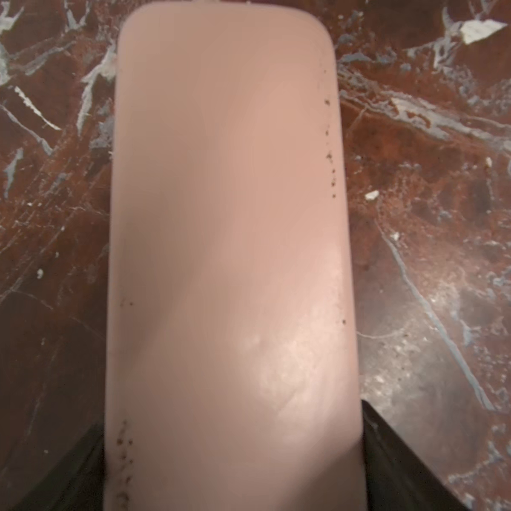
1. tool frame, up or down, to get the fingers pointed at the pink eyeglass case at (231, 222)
Move the gripper up.
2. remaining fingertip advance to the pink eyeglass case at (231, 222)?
Around 0.6 in forward.
